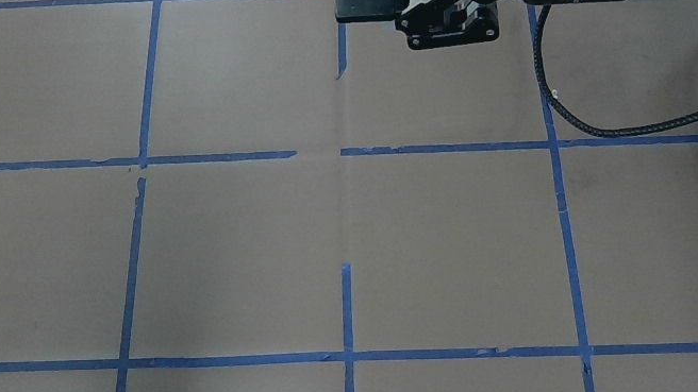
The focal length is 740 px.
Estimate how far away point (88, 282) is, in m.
0.834
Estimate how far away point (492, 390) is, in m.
0.767
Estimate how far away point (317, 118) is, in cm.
90.5
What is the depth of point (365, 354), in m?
0.783
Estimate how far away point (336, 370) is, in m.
0.778
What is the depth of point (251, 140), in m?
0.901
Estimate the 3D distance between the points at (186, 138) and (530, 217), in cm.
41.5
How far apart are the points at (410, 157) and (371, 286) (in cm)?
16.1
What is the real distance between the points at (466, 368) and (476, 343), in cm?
2.9
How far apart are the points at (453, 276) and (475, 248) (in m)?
0.041
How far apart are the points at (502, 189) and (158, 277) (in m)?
0.405
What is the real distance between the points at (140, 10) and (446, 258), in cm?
51.6
